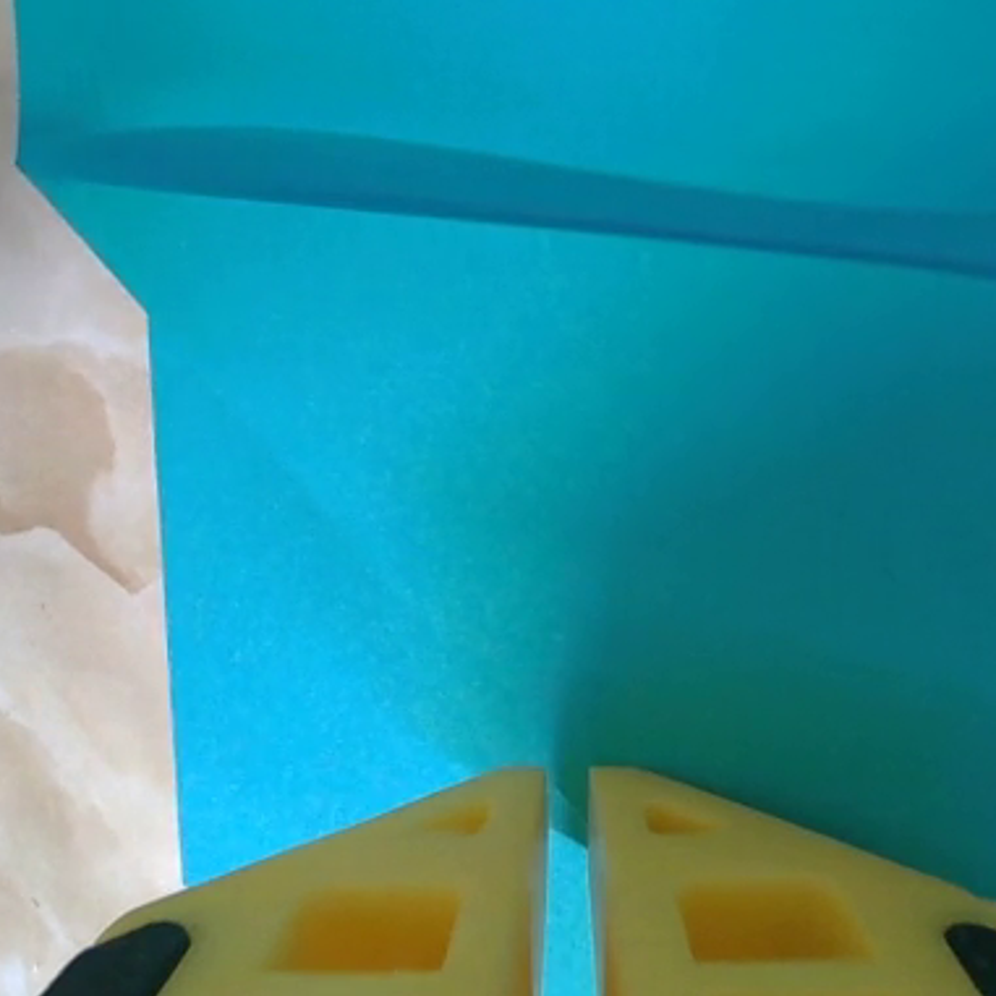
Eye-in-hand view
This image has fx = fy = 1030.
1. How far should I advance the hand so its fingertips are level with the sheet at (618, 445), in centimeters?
0.6 cm
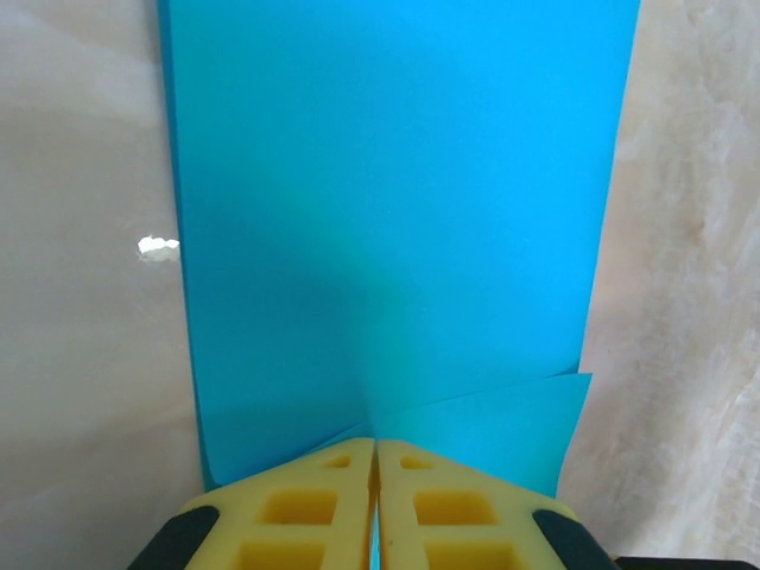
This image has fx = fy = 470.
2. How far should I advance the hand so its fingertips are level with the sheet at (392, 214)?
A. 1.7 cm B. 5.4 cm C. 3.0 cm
A
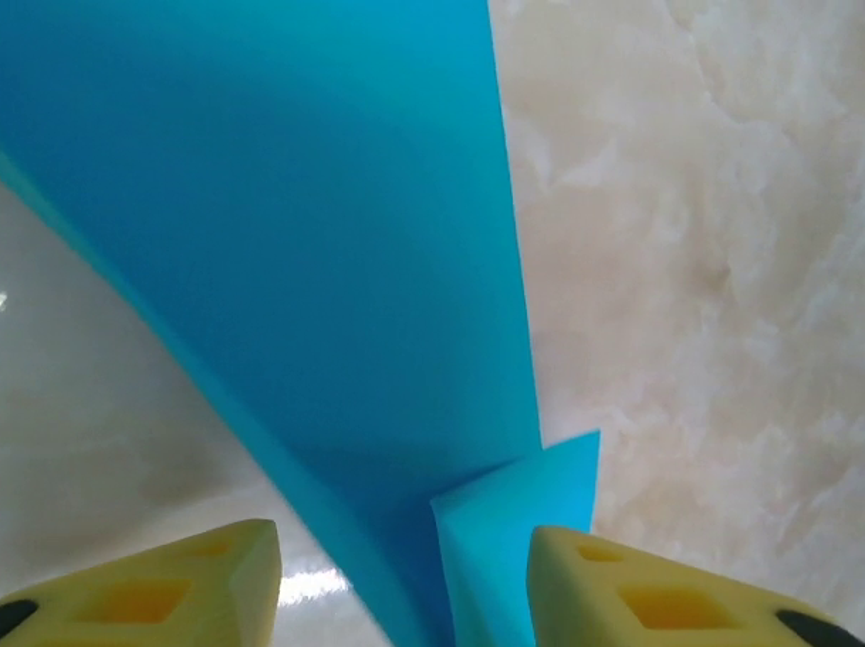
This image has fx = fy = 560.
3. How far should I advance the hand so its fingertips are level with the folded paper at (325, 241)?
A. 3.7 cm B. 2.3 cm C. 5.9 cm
A
